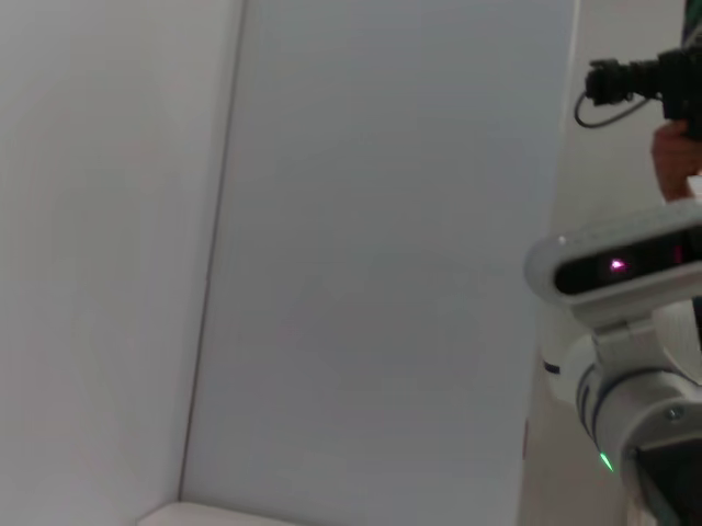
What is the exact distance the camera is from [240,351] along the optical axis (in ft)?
2.627

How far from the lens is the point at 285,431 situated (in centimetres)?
78.4

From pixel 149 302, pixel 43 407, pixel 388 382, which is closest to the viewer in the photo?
pixel 43 407

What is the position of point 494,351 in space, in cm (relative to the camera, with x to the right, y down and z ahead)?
(16.7, 9.5, 74.4)

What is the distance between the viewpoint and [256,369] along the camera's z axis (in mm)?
795

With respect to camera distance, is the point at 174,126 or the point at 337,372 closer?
the point at 174,126

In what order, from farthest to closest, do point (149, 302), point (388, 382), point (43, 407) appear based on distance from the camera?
point (388, 382) > point (149, 302) > point (43, 407)

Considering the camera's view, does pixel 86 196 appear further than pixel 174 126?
No

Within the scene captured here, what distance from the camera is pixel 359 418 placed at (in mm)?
767

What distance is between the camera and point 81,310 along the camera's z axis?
57.7cm

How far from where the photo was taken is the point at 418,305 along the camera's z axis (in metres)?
0.761

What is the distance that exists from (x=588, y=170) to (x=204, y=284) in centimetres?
110.4

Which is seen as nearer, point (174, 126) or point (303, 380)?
point (174, 126)

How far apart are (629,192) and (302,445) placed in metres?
1.124

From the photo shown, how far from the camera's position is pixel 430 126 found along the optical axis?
0.768 m

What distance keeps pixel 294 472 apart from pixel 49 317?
1.182 ft

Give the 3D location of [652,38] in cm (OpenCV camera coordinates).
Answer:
(83.0, -61.4, 181.7)

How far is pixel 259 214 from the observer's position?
80.3 cm

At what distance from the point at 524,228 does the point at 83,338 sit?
468mm

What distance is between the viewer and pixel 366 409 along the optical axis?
76.6cm

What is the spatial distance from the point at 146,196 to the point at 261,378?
0.263m

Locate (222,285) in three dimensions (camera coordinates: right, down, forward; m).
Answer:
(-0.148, 0.023, 0.809)

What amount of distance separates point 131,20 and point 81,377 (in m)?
0.319
